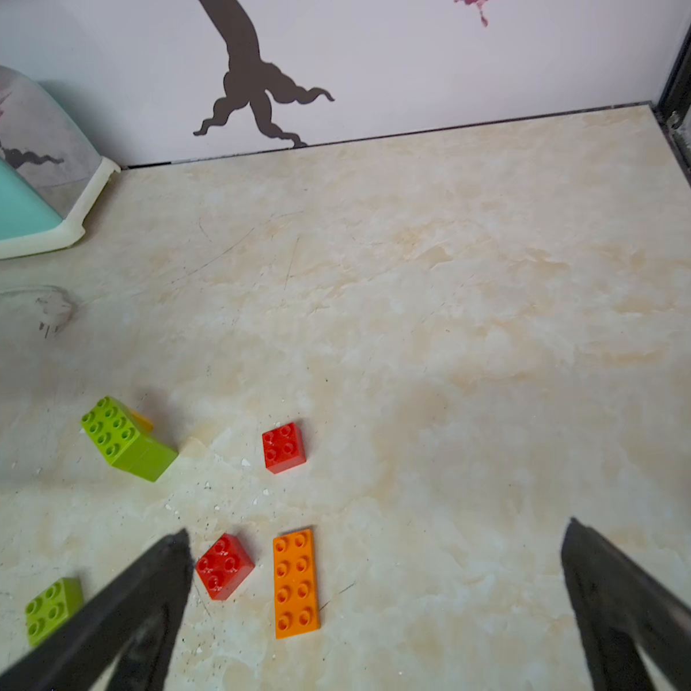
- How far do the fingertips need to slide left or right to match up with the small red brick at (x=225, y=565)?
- 119 mm left
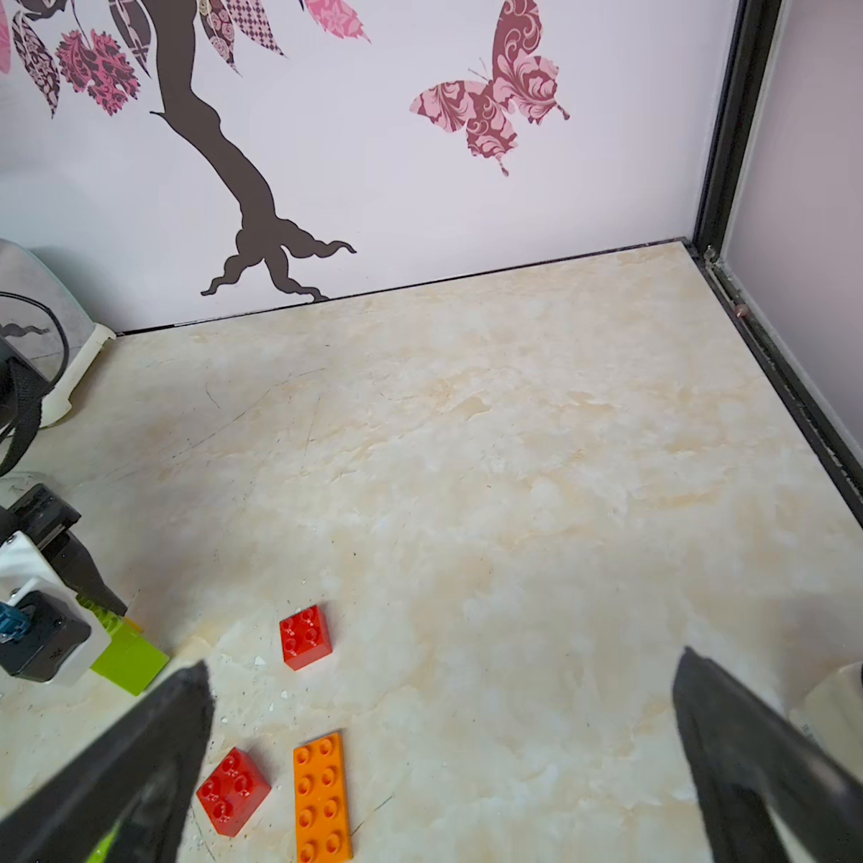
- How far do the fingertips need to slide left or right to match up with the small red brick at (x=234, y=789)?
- 134 mm left
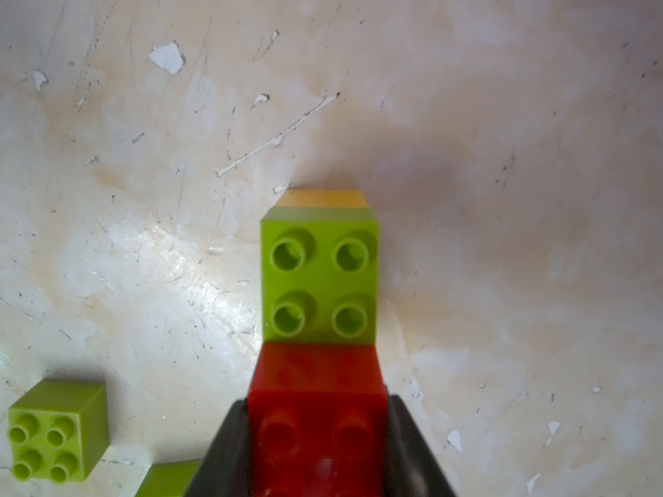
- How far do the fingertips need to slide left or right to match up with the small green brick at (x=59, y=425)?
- 106 mm left
